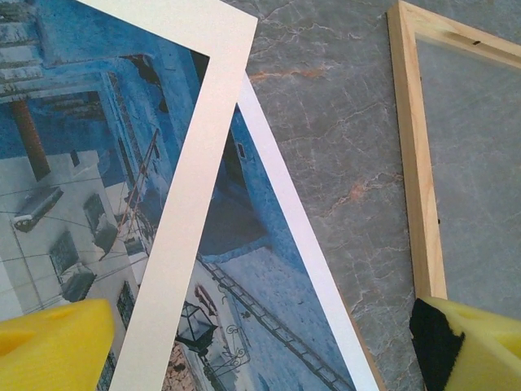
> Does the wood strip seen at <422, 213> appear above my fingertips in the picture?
yes
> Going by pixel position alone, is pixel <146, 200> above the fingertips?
yes
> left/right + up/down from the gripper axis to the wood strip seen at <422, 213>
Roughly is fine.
right: 12 cm / down: 4 cm
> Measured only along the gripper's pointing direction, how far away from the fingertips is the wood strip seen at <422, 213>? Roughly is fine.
14 cm
